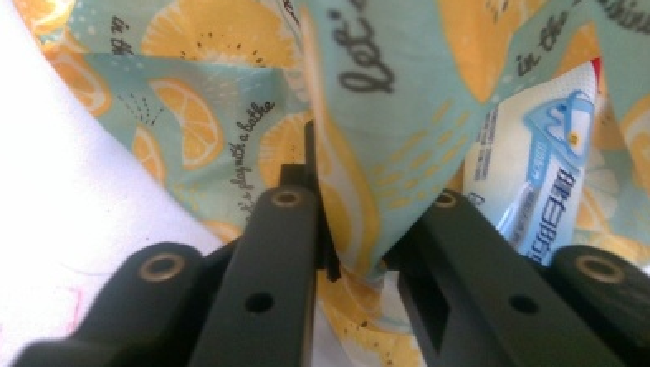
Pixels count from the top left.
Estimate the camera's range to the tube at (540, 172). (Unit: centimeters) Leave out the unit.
11.1
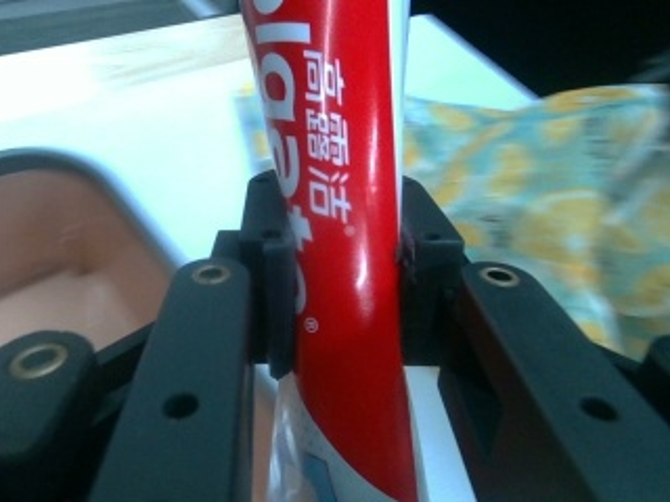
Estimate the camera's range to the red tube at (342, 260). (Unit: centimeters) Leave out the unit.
8.6
